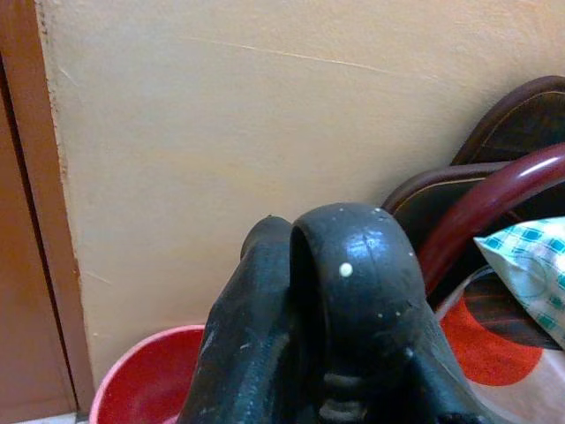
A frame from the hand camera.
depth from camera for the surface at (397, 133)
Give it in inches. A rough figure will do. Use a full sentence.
Looking through the camera, the surface at (397, 133) is about 20 inches away.
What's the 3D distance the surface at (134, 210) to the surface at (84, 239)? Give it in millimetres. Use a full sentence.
The 3D distance between the surface at (134, 210) and the surface at (84, 239) comes to 81 millimetres.
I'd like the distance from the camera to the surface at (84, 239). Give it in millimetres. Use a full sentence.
In this image, the depth of the surface at (84, 239) is roughly 467 millimetres.
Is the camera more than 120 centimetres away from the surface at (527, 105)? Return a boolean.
false
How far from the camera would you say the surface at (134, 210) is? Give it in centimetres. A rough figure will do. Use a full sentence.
Seen from the camera, the surface at (134, 210) lies at a depth of 46 centimetres.
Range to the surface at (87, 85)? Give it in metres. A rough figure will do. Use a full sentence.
Seen from the camera, the surface at (87, 85) lies at a depth of 0.36 metres.
